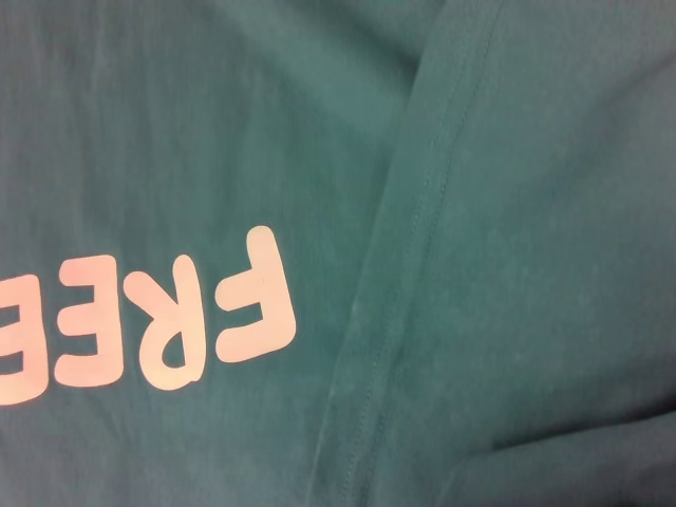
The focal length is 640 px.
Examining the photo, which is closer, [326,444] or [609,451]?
[609,451]

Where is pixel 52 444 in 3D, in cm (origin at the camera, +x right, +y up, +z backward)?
(-12.1, -7.8, -26.9)

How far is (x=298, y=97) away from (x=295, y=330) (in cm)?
8.9

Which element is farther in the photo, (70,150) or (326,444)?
(70,150)

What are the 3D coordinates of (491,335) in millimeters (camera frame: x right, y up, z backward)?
(48, -25, -207)

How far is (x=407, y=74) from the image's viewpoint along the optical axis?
0.227 meters

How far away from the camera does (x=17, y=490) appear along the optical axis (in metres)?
0.272

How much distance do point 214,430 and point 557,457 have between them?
0.400 feet

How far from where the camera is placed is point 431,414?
21.1cm

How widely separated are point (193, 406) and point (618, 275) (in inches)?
6.22

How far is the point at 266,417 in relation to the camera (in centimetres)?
23.4

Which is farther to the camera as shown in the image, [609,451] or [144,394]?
[144,394]

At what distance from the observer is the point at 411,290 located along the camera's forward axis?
0.719ft

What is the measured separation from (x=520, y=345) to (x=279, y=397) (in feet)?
0.288

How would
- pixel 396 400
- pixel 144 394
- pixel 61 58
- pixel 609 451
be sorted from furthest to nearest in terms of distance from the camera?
pixel 61 58, pixel 144 394, pixel 396 400, pixel 609 451

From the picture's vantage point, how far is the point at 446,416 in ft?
0.686

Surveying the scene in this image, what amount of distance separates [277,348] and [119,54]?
0.151m

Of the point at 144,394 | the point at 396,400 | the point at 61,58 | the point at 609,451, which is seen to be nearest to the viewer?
the point at 609,451

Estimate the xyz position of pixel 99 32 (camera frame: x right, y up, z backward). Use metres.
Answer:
(-0.110, 0.101, -0.290)

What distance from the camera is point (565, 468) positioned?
19.4cm

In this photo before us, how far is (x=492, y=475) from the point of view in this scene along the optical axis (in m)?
0.202

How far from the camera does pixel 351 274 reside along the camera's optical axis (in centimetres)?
22.9

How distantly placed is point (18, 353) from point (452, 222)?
19.9 cm
